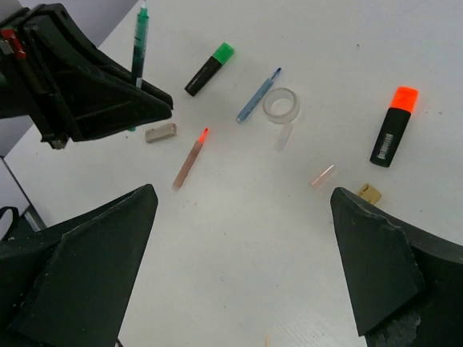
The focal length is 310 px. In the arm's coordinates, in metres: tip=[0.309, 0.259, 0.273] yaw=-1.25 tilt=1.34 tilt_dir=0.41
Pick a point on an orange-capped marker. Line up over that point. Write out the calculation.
Orange-capped marker: at (392, 127)
Where the gripper would land: (325, 260)
Gap right in the image ~ 0.096 m
Gap up in the image ~ 0.149 m
Image right, in the arm's axes = (cos(yaw), sin(yaw)) = (cos(-1.25), sin(-1.25)) = (0.315, -0.949)
Image up, in the arm's axes = (-sin(yaw), cos(yaw)) = (0.949, 0.315)
Move = gap right * image right + gap up * image up = 0.096 * (0.315, -0.949) + 0.149 * (0.949, 0.315) = (0.172, -0.044) m
Target = tip + move = (0.309, 0.259) + (0.172, -0.044) = (0.481, 0.215) m
Distance to move = sqrt(0.172**2 + (-0.044)**2) = 0.178 m
Lined up already (within 0.02 m)? 0.178 >= 0.02, so no
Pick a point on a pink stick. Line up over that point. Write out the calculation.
Pink stick: at (190, 159)
Where the gripper would land: (325, 260)
Gap right in the image ~ -0.190 m
Gap up in the image ~ 0.153 m
Image right, in the arm's axes = (cos(yaw), sin(yaw)) = (cos(-1.25), sin(-1.25)) = (0.315, -0.949)
Image up, in the arm's axes = (-sin(yaw), cos(yaw)) = (0.949, 0.315)
Move = gap right * image right + gap up * image up = -0.190 * (0.315, -0.949) + 0.153 * (0.949, 0.315) = (0.085, 0.229) m
Target = tip + move = (0.309, 0.259) + (0.085, 0.229) = (0.394, 0.488) m
Distance to move = sqrt(0.085**2 + 0.229**2) = 0.244 m
Lined up already (within 0.02 m)? 0.244 >= 0.02, so no
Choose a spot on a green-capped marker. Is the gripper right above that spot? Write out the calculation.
Green-capped marker: at (209, 69)
Where the gripper would land: (325, 260)
Gap right in the image ~ -0.163 m
Gap up in the image ~ 0.307 m
Image right, in the arm's axes = (cos(yaw), sin(yaw)) = (cos(-1.25), sin(-1.25)) = (0.315, -0.949)
Image up, in the arm's axes = (-sin(yaw), cos(yaw)) = (0.949, 0.315)
Move = gap right * image right + gap up * image up = -0.163 * (0.315, -0.949) + 0.307 * (0.949, 0.315) = (0.240, 0.251) m
Target = tip + move = (0.309, 0.259) + (0.240, 0.251) = (0.549, 0.510) m
Distance to move = sqrt(0.240**2 + 0.251**2) = 0.347 m
Lined up (within 0.02 m)? 0.347 >= 0.02, so no
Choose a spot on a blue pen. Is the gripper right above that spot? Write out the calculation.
Blue pen: at (260, 95)
Where the gripper would land: (325, 260)
Gap right in the image ~ -0.076 m
Gap up in the image ~ 0.240 m
Image right, in the arm's axes = (cos(yaw), sin(yaw)) = (cos(-1.25), sin(-1.25)) = (0.315, -0.949)
Image up, in the arm's axes = (-sin(yaw), cos(yaw)) = (0.949, 0.315)
Move = gap right * image right + gap up * image up = -0.076 * (0.315, -0.949) + 0.240 * (0.949, 0.315) = (0.204, 0.148) m
Target = tip + move = (0.309, 0.259) + (0.204, 0.148) = (0.513, 0.407) m
Distance to move = sqrt(0.204**2 + 0.148**2) = 0.252 m
Lined up (within 0.02 m)? 0.252 >= 0.02, so no
